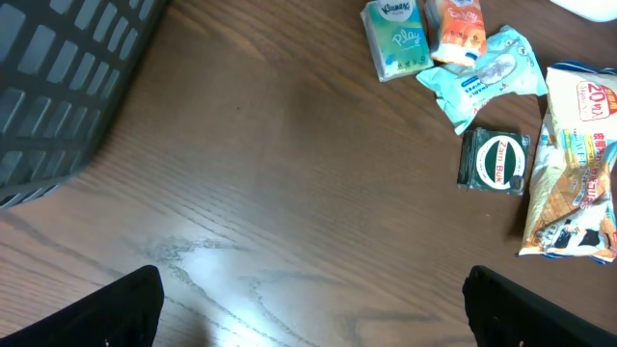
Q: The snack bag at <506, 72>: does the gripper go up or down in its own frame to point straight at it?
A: Up
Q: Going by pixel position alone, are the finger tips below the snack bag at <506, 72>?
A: Yes
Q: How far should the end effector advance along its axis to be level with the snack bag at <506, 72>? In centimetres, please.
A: Around 24.8cm
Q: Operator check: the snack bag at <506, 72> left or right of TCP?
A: Right
